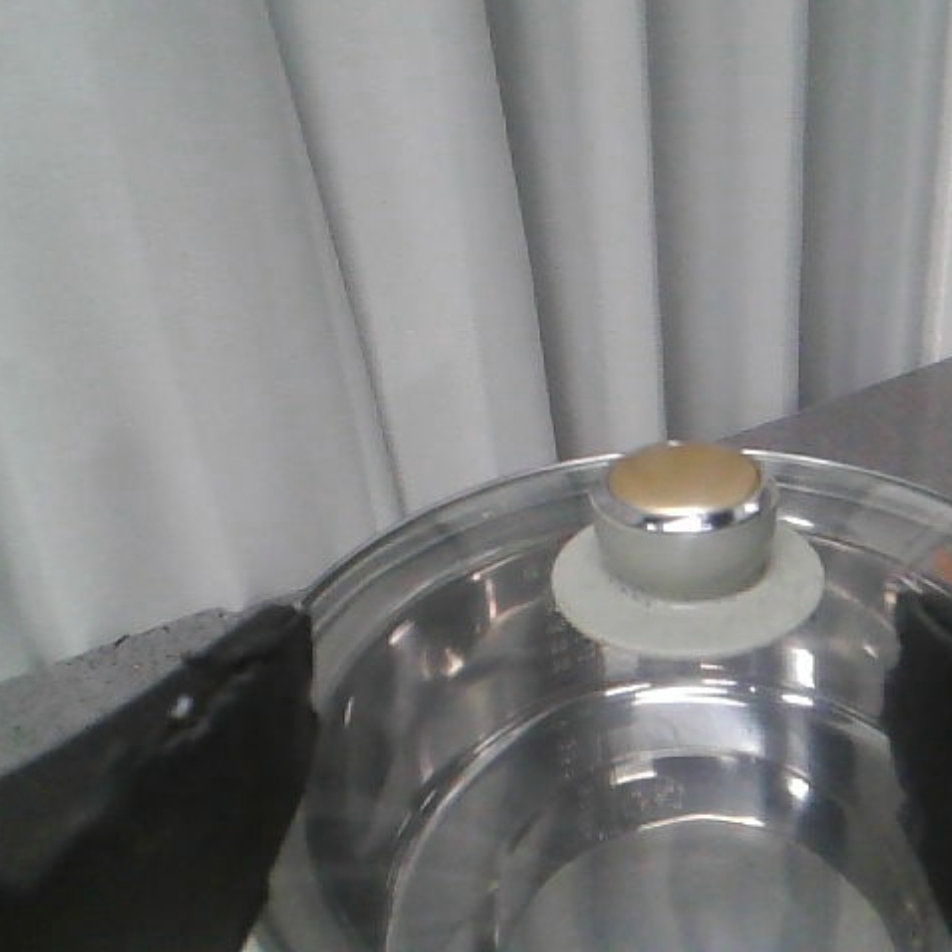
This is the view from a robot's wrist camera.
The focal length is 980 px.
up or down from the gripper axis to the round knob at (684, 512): down
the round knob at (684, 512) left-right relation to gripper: right
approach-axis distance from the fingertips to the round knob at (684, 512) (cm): 10.3
